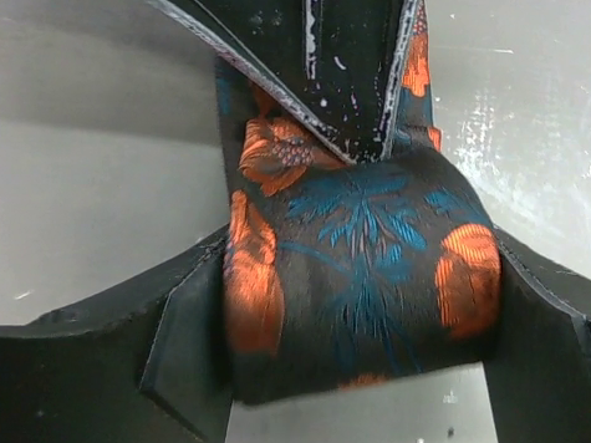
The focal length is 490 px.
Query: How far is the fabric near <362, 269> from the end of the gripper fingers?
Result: Distance is 45mm.
